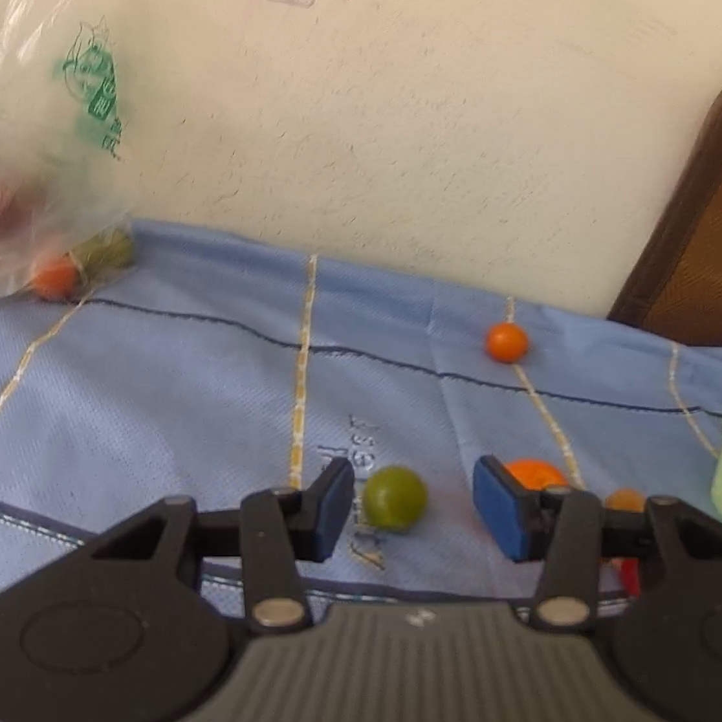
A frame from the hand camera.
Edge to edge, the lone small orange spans 0.034 m.
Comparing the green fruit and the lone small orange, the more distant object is the lone small orange.
